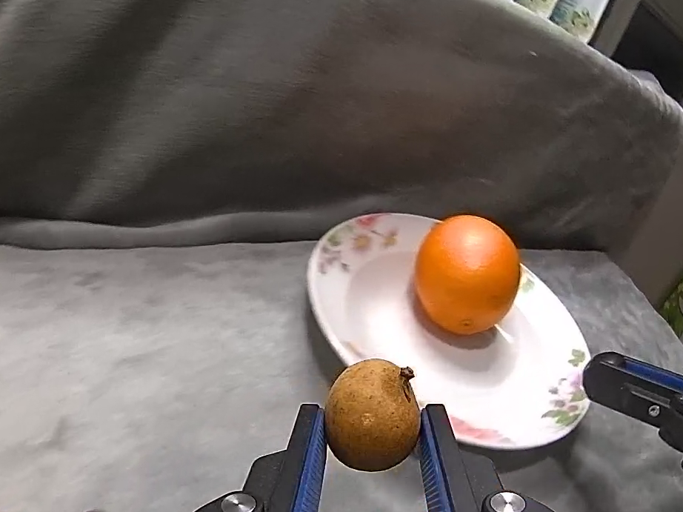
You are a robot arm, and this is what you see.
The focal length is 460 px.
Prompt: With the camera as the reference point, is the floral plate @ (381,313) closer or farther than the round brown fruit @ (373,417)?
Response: farther

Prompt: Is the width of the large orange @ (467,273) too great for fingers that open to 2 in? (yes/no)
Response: yes

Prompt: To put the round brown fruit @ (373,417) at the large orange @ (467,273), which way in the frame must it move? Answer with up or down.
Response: up

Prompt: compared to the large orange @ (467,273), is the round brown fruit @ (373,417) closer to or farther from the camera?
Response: closer

